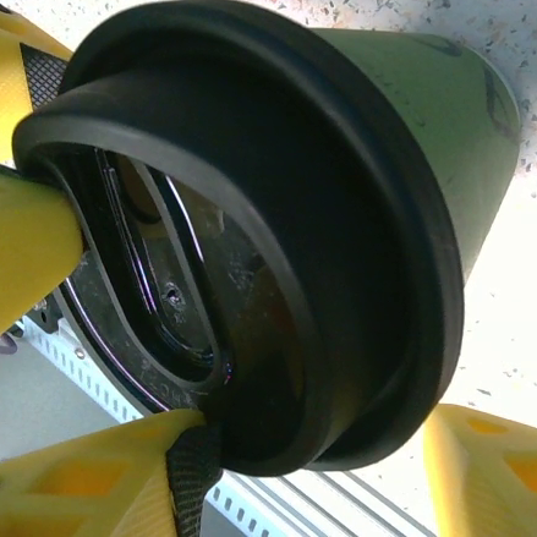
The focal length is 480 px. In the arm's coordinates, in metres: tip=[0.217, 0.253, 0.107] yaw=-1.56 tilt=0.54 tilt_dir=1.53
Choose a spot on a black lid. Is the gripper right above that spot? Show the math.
Black lid: pixel (192, 111)
Going straight down, the gripper lands at: (314, 426)
Gap right in the image ~ -0.008 m
Gap up in the image ~ 0.061 m
Image right, in the arm's axes = (cos(yaw), sin(yaw)) = (cos(-1.56), sin(-1.56)) = (0.011, -1.000)
Image up, in the arm's axes = (-sin(yaw), cos(yaw)) = (1.000, 0.011)
Move = gap right * image right + gap up * image up = -0.008 * (0.011, -1.000) + 0.061 * (1.000, 0.011) = (0.061, 0.009) m
Goal = tip + move = (0.217, 0.253) + (0.061, 0.009) = (0.278, 0.262) m
Length of the move = sqrt(0.061**2 + 0.009**2) = 0.062 m
Lined up (within 0.02 m)? 0.062 >= 0.02, so no
